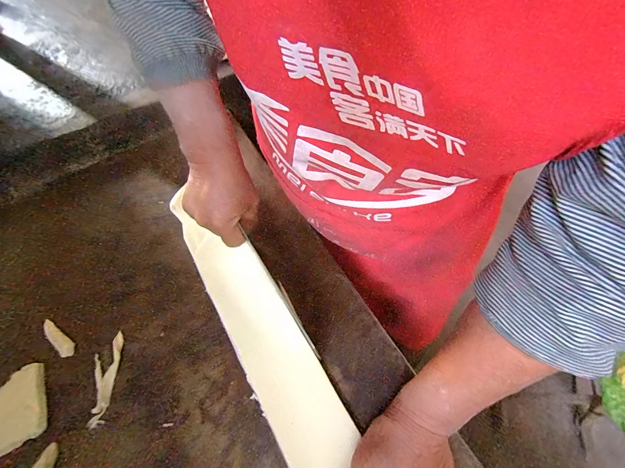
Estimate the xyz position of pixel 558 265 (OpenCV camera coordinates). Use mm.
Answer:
(163, 21, 196)

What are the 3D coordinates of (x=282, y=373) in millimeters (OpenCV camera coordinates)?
(-33, 155, 329)

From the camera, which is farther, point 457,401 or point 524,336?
point 457,401

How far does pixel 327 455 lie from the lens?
29.1 centimetres

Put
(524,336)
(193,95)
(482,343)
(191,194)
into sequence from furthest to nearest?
(191,194), (193,95), (482,343), (524,336)

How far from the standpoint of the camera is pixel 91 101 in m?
0.522

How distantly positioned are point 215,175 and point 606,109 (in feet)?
1.004

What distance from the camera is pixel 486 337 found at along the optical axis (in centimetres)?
24.2

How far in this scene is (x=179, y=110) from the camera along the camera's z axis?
300 mm

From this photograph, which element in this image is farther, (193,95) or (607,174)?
(193,95)

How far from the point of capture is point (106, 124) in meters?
0.507

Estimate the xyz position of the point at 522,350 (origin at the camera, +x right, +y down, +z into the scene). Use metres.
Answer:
(0.152, 0.084, 0.214)

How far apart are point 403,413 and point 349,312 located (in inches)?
4.92

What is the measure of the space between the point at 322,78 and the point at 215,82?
18.0 centimetres

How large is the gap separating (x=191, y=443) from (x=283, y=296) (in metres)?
0.180

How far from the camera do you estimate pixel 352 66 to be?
155 mm

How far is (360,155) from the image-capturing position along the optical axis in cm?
21.9

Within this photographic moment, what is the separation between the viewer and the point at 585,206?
6.92 inches

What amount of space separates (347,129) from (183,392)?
334 mm

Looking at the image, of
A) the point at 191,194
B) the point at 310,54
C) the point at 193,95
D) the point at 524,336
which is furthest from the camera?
the point at 191,194

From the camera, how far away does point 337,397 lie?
1.032 feet

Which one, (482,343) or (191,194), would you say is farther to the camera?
(191,194)

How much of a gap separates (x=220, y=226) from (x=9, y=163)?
1.398 ft
